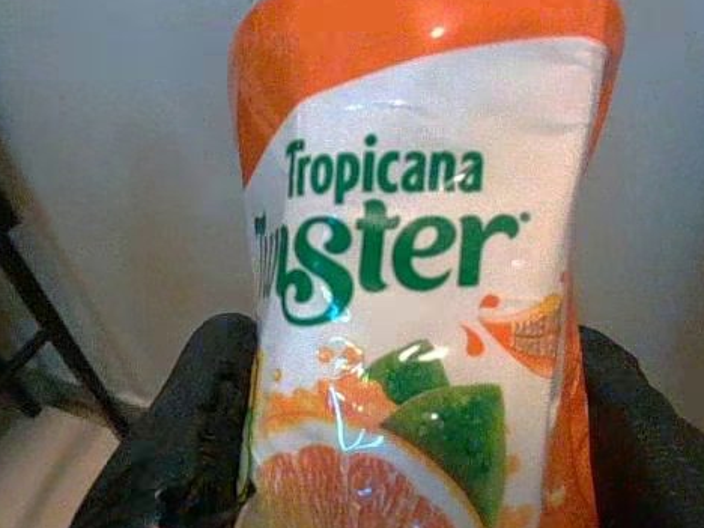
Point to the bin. Not found
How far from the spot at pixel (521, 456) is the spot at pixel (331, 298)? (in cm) ~2.5 centimeters
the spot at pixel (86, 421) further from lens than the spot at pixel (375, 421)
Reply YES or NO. YES
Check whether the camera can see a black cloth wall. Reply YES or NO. NO
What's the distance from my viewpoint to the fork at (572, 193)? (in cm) Not visible
